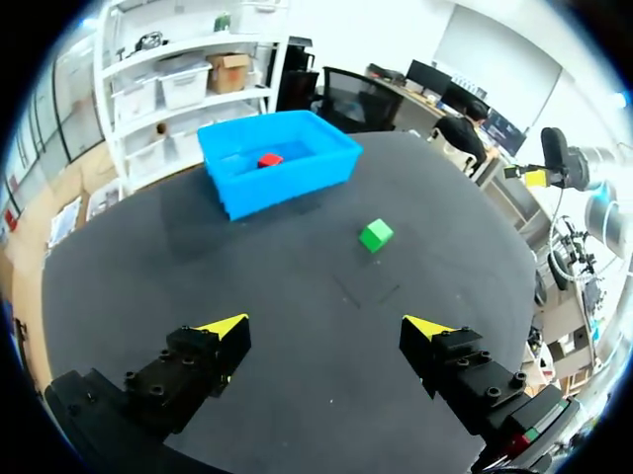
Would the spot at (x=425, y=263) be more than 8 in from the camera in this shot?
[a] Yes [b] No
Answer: a
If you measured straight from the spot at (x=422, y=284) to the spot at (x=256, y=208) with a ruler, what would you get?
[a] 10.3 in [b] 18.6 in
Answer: a
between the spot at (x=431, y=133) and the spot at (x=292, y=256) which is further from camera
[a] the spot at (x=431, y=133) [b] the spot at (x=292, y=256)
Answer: a
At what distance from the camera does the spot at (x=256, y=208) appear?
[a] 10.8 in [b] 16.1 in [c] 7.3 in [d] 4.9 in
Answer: a
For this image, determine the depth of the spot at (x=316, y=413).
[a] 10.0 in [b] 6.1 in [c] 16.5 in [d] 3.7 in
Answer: b
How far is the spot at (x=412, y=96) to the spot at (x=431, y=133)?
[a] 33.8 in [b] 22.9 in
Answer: a
